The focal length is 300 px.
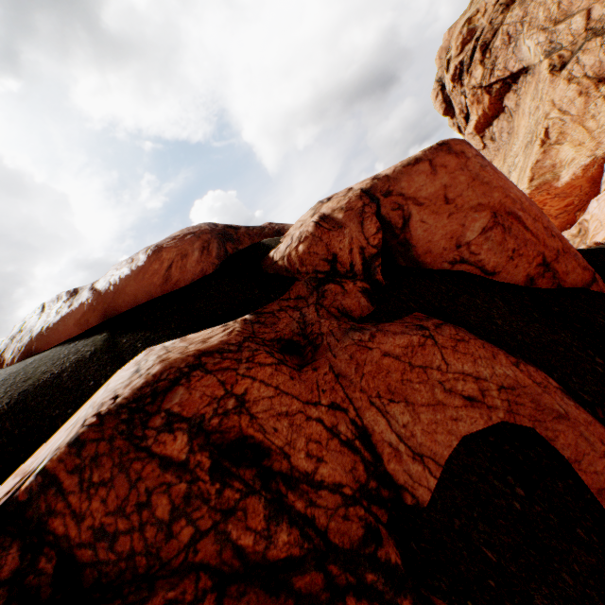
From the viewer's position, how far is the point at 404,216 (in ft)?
22.2

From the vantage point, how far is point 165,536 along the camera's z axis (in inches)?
108

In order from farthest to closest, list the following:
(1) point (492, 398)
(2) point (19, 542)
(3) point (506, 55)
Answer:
(3) point (506, 55), (1) point (492, 398), (2) point (19, 542)

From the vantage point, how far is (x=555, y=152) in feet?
78.4

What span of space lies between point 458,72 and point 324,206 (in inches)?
1417

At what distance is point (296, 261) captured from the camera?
6348 millimetres

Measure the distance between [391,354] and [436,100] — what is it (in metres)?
42.3

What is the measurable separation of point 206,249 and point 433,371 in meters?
6.13

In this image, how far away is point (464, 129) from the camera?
34844mm

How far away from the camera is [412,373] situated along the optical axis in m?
4.60

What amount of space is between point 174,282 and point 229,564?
5751 mm

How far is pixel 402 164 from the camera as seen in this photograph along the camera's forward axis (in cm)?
727

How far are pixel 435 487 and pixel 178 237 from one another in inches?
314

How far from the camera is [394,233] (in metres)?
6.73

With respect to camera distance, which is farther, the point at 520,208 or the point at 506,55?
the point at 506,55

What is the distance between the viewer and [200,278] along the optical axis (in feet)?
23.9

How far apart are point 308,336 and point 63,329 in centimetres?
559

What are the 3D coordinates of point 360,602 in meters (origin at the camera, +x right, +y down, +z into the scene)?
(0.55, 2.85, 2.87)

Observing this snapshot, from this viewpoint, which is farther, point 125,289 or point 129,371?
point 125,289

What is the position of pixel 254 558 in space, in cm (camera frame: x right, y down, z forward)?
(-43, 231, 273)

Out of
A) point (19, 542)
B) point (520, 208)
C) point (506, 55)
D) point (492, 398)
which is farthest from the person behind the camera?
point (506, 55)

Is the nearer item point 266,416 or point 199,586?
point 199,586

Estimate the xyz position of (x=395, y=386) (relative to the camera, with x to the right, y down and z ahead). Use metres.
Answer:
(1.38, 1.24, 4.48)
